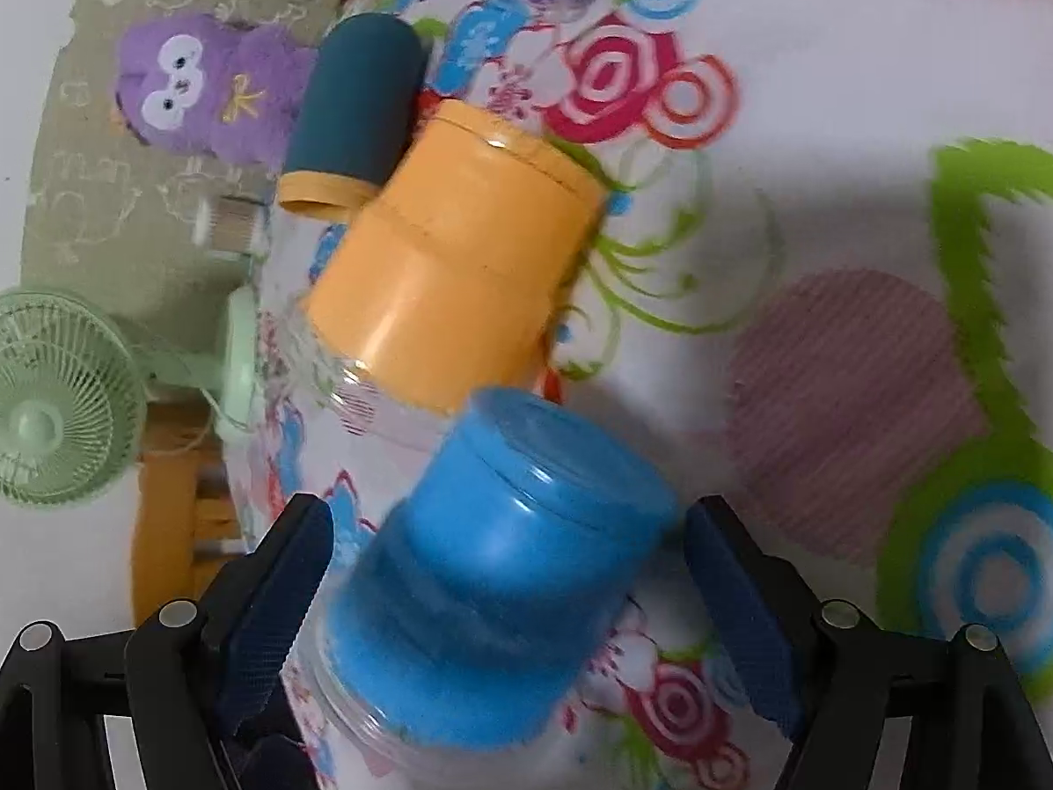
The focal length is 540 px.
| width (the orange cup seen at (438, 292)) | 5.8 cm |
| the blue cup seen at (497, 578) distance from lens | 9.6 cm |
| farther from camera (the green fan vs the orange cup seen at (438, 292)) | the green fan |
